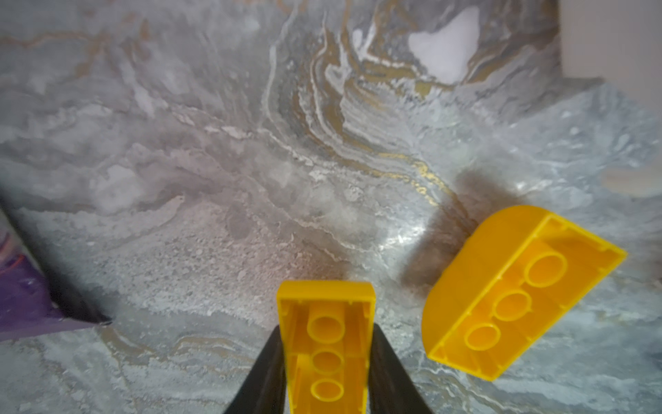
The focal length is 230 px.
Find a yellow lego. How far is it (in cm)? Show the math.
Pixel: (529, 262)
Edge pixels: (428, 357), (572, 223)
Apparent size = √((572 − 428)² + (357 − 223)²) = 197 px
Physical size ≈ 6.4 cm
Depth = focal length × physical size / apparent size = 230 × 6.4 / 197 = 7.5 cm
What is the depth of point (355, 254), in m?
0.10
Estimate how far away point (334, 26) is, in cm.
7.1
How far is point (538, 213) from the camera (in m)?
0.07
